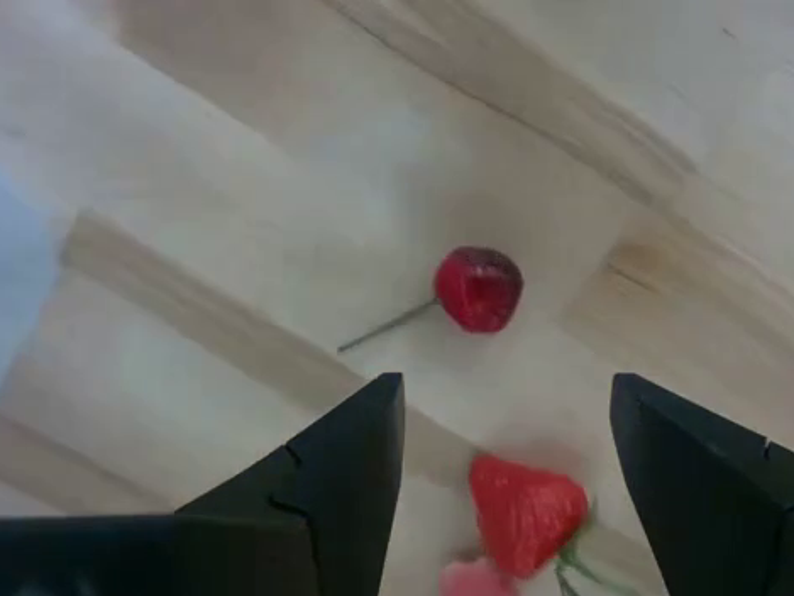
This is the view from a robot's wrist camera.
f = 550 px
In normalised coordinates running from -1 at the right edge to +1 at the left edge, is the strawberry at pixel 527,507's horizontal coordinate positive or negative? negative
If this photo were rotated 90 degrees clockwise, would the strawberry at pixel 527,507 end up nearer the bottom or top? bottom
